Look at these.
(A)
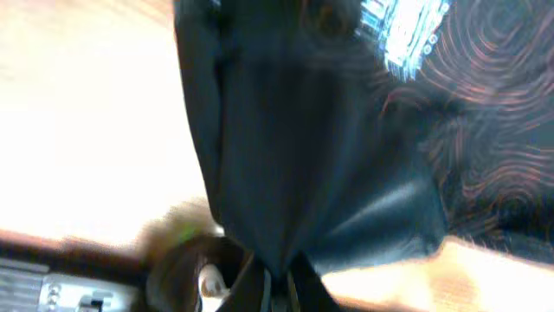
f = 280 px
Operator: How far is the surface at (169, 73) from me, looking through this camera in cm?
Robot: roughly 20.5 centimetres
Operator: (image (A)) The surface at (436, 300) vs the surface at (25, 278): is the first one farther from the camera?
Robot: yes
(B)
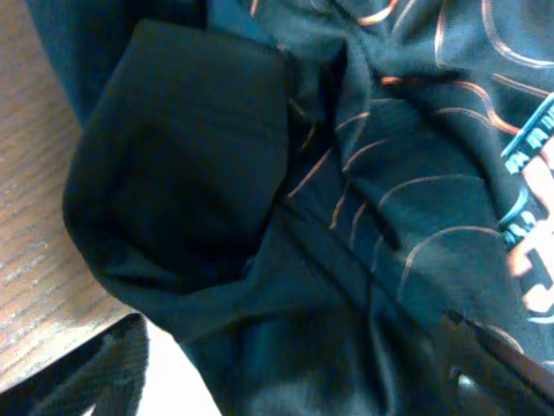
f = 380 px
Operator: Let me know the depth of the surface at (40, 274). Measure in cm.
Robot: roughly 12.7 centimetres
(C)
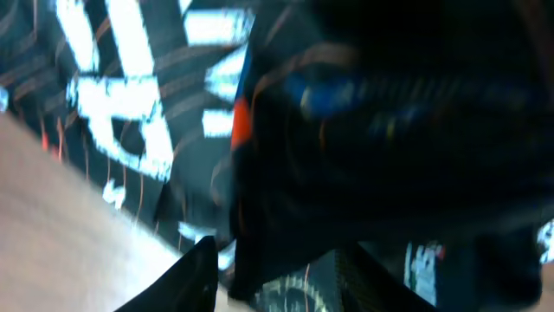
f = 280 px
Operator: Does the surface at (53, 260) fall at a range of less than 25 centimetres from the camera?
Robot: yes
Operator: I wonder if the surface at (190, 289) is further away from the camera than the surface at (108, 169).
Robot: no
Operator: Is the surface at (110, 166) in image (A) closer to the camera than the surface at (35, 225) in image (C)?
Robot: no
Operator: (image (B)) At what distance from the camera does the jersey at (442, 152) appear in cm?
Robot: roughly 10.6 centimetres
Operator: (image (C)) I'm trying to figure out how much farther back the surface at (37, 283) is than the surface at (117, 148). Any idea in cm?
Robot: roughly 3.2 centimetres
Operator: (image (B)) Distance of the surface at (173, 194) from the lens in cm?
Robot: roughly 10.1 centimetres
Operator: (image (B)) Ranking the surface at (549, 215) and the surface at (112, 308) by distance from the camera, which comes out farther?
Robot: the surface at (112, 308)
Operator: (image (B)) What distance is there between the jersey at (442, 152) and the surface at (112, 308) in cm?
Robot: roughly 12.0 centimetres
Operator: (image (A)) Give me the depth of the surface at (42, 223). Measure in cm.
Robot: roughly 23.3 centimetres
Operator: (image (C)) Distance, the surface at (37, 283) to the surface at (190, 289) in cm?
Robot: roughly 15.4 centimetres
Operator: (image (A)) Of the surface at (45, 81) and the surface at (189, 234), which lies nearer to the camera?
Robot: the surface at (45, 81)
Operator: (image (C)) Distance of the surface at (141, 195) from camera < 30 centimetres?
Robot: yes
